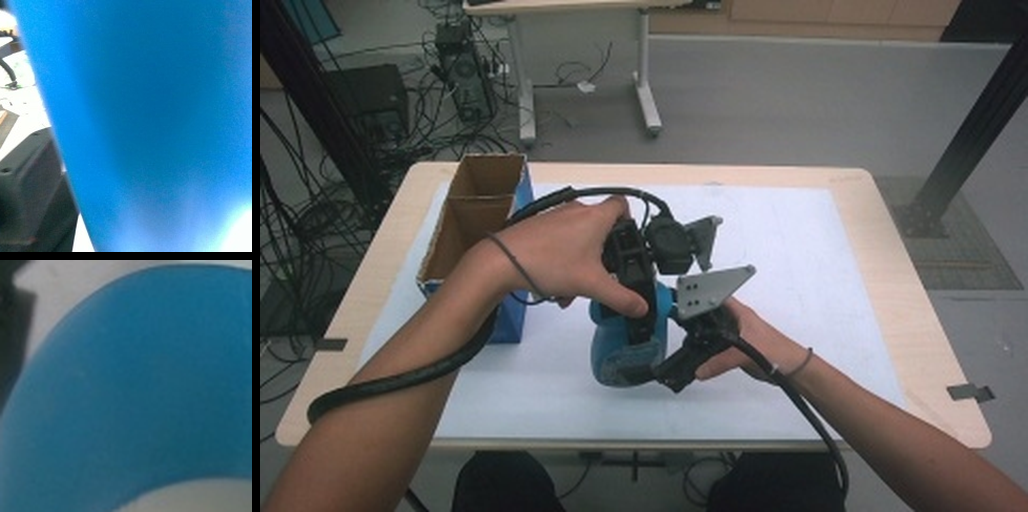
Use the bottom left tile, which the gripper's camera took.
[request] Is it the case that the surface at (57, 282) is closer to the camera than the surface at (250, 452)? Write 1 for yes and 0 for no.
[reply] 0
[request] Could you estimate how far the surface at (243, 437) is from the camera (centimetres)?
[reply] It's 7.8 cm away.
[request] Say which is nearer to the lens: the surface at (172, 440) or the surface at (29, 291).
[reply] The surface at (172, 440), by the look of it.
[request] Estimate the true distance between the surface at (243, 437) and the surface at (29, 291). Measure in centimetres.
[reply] Roughly 23.3 cm.
